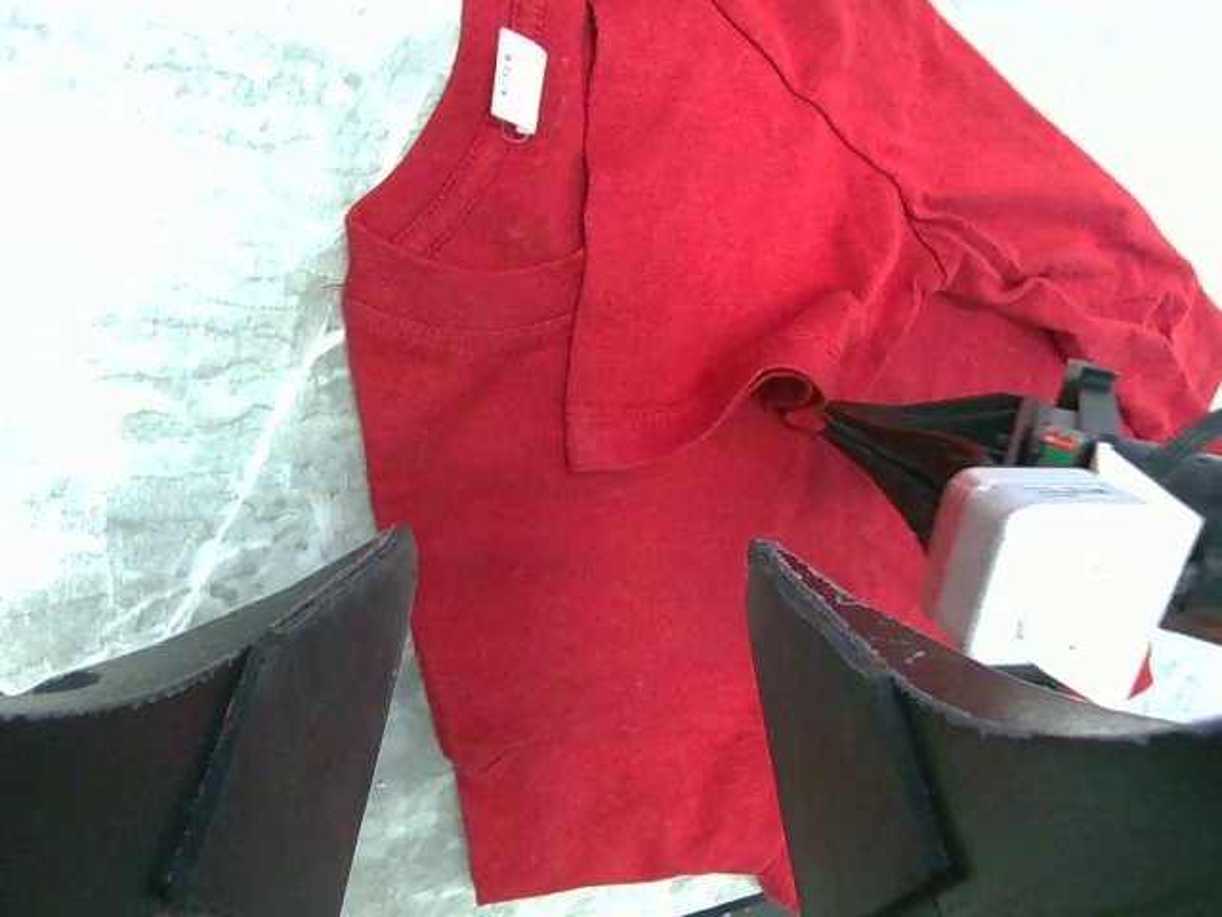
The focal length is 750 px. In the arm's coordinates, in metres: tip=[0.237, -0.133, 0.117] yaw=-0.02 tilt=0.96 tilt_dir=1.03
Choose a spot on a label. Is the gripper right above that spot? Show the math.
Label: pixel (520, 58)
Where the gripper would land: (401, 493)
Gap right in the image: about 0.035 m
Gap up in the image: about 0.136 m
Image right, in the arm's axes = (cos(yaw), sin(yaw)) = (cos(-0.02), sin(-0.02)) = (1.000, -0.020)
Image up, in the arm's axes = (-sin(yaw), cos(yaw)) = (0.020, 1.000)
Move = gap right * image right + gap up * image up = 0.035 * (1.000, -0.020) + 0.136 * (0.020, 1.000) = (0.038, 0.135) m
Goal = tip + move = (0.237, -0.133) + (0.038, 0.135) = (0.275, 0.002) m
Distance to move = sqrt(0.038^2 + 0.135^2) = 0.140 m
Lined up (within 0.02 m)? 0.140 >= 0.02, so no
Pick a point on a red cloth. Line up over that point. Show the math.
Red cloth: pixel (774, 205)
Where the gripper would land: (401, 493)
Gap right in the image: about 0.151 m
Gap up in the image: about 0.108 m
Image right, in the arm's axes = (cos(yaw), sin(yaw)) = (cos(-0.02), sin(-0.02)) = (1.000, -0.020)
Image up, in the arm's axes = (-sin(yaw), cos(yaw)) = (0.020, 1.000)
Move = gap right * image right + gap up * image up = 0.151 * (1.000, -0.020) + 0.108 * (0.020, 1.000) = (0.153, 0.105) m
Goal = tip + move = (0.237, -0.133) + (0.153, 0.105) = (0.390, -0.028) m
Distance to move = sqrt(0.153^2 + 0.105^2) = 0.186 m
Lined up before the move (within 0.02 m)? 0.186 >= 0.02, so no
